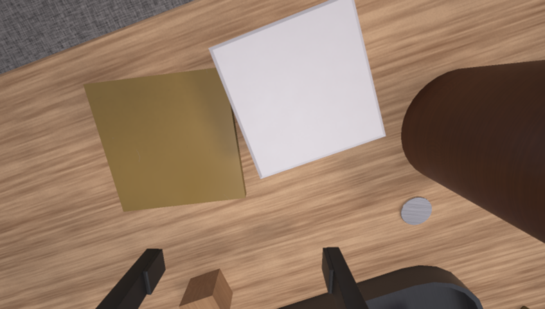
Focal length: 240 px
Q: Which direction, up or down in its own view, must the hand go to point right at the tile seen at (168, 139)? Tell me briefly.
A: In the picture, up.
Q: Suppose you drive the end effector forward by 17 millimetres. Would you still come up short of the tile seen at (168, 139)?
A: Yes.
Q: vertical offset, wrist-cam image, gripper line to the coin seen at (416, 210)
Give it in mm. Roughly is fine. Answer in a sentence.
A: Nudge it 6 millimetres up.
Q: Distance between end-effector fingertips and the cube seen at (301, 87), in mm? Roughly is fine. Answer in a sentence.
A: Distance is 88 millimetres.
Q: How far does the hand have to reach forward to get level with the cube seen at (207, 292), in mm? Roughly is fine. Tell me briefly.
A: Something like 18 millimetres.
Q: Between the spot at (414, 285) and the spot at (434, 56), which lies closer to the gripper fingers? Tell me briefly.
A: Should be the spot at (414, 285).
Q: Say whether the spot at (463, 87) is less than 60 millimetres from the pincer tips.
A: No.
